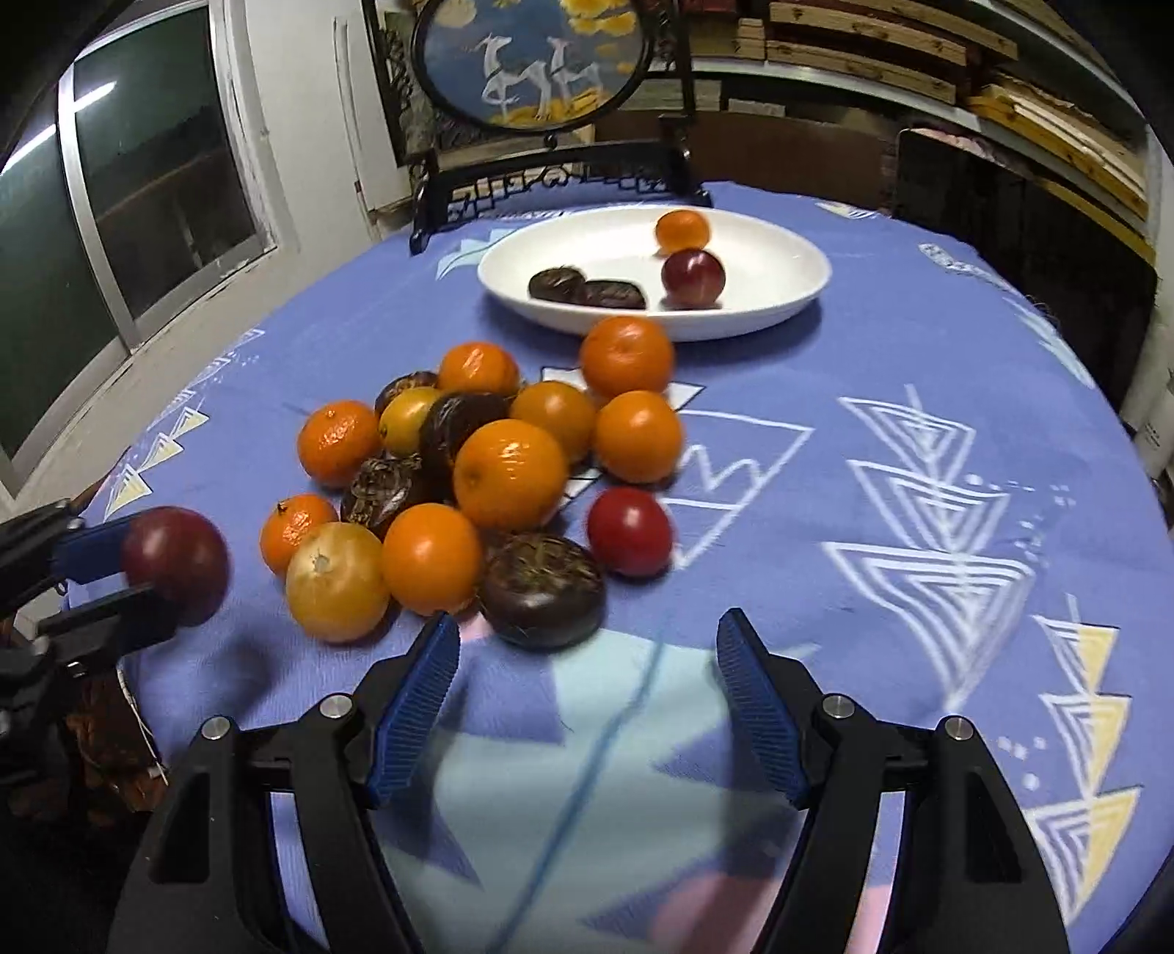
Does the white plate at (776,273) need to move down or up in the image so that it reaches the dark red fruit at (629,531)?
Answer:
Down
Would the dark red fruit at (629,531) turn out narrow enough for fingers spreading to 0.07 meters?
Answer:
Yes
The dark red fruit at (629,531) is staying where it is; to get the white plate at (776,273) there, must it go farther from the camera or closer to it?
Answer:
Closer
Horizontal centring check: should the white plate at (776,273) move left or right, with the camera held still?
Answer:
Left
